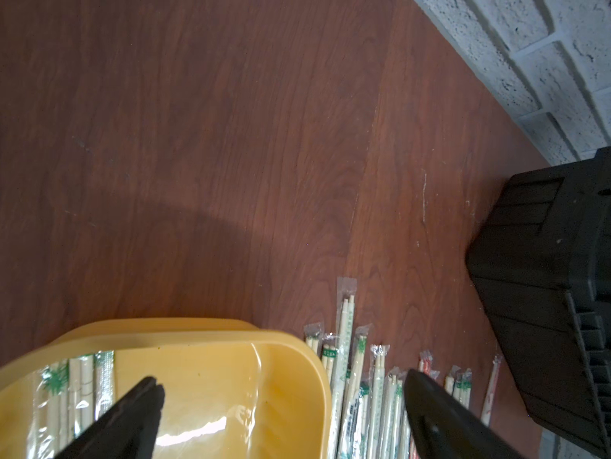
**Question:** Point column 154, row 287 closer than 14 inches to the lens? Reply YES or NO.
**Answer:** YES

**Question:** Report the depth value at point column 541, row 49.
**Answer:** 354 millimetres

